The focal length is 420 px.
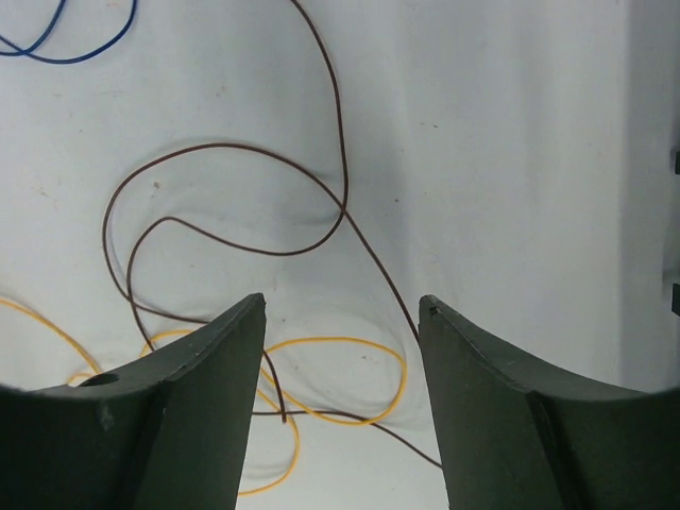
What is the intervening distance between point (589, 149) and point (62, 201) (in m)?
0.273

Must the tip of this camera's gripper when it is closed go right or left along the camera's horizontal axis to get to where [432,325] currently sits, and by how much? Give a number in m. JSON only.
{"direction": "right", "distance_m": 0.028}

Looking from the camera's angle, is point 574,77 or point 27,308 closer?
point 574,77

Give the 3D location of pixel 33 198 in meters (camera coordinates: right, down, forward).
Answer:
(-0.176, -0.034, 0.233)

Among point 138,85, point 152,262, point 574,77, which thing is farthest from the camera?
point 152,262

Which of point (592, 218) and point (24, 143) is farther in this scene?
point (24, 143)

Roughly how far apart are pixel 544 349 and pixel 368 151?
0.135 m

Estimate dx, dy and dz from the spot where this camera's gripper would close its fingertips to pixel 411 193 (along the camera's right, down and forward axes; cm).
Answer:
(3.4, -4.8, 5.3)

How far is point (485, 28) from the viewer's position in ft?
0.586

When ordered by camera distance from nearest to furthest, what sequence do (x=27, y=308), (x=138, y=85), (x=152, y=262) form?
(x=138, y=85) < (x=152, y=262) < (x=27, y=308)

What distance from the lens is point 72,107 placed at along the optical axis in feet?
0.706

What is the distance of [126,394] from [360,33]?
0.585 ft

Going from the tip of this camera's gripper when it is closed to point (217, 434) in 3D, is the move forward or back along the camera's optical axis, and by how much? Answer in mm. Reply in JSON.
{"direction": "back", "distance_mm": 55}

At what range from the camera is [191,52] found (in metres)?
0.199

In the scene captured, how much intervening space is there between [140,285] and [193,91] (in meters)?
0.112

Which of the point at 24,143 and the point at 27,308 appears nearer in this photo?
the point at 24,143

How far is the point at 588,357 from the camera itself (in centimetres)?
21.1

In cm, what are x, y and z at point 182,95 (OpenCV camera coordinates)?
(-8.1, -8.1, 20.5)

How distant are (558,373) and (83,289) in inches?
10.09

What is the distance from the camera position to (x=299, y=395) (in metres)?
0.242

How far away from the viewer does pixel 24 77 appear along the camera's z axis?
0.214 metres

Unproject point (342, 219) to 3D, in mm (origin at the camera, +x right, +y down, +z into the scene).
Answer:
(-1, -19, 211)

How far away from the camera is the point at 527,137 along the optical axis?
0.188 meters

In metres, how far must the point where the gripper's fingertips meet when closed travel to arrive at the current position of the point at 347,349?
0.087

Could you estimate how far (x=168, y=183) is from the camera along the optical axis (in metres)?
0.219

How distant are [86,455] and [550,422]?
2.39 inches

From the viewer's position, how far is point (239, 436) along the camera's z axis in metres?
0.113
